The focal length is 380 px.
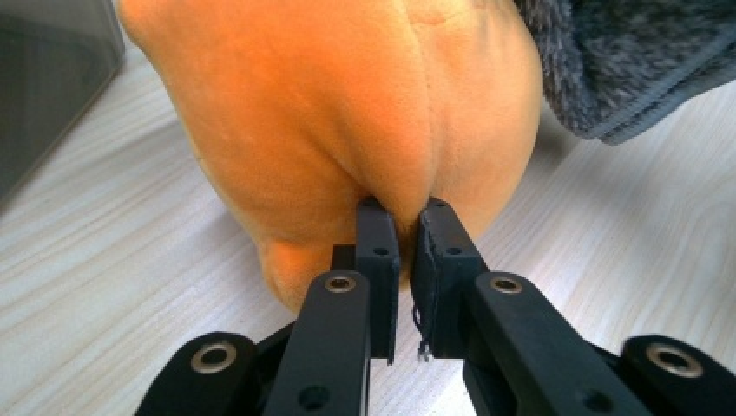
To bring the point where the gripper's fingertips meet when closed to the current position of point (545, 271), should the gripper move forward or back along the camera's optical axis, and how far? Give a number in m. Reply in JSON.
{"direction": "forward", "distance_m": 0.064}

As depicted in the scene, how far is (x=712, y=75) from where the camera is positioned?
0.135 metres

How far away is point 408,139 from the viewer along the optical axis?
0.309 feet

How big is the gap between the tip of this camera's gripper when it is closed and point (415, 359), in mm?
62

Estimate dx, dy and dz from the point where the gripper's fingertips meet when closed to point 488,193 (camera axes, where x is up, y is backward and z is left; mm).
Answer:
(12, -4, -28)

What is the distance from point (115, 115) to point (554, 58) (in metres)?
0.201

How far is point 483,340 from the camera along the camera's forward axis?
0.230 ft

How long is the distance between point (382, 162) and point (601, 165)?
0.192m

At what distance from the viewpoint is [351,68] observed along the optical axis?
94mm

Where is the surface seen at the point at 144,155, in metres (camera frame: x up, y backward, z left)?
(0.025, -0.174, 0.104)

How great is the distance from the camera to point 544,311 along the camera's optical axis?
0.063m

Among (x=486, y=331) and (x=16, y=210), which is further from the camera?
(x=16, y=210)

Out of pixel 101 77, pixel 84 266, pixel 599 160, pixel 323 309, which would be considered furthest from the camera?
pixel 599 160

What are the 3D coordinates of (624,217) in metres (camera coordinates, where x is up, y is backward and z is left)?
(-0.005, -0.204, -0.139)

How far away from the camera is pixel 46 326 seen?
0.131 m

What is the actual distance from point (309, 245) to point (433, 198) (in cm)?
3.9

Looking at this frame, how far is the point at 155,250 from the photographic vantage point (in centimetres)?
15.1

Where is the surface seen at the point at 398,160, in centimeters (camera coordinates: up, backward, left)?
(1.1, -8.5, -0.7)

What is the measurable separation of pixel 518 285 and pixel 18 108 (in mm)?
189

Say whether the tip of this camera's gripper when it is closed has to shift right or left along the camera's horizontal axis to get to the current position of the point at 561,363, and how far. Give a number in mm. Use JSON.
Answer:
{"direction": "right", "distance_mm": 17}

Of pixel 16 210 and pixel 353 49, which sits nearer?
pixel 353 49

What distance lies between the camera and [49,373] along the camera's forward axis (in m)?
0.124

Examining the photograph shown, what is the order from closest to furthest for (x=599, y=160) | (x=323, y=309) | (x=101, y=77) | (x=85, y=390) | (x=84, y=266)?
1. (x=323, y=309)
2. (x=85, y=390)
3. (x=84, y=266)
4. (x=101, y=77)
5. (x=599, y=160)

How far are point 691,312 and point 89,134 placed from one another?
0.297 m

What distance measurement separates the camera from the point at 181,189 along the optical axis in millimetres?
168

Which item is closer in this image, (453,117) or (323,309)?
(323,309)

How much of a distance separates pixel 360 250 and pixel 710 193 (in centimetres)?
25.4
